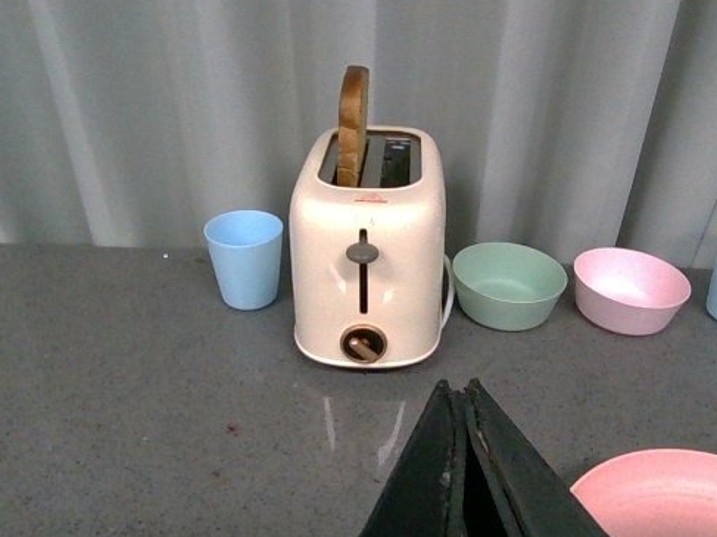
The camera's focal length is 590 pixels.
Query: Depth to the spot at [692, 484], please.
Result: The camera is 39.7 cm from the spot at [692, 484].
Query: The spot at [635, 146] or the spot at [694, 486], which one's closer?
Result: The spot at [694, 486].
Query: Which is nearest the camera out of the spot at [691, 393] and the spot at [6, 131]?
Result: The spot at [691, 393].
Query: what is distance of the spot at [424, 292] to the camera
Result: Estimated at 48.6 cm.
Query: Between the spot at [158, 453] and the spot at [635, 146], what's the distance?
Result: Around 55.6 cm, point to point.
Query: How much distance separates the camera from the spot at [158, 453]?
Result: Close to 45.1 cm.
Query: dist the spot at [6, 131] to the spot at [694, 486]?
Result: Around 76.2 cm, point to point.
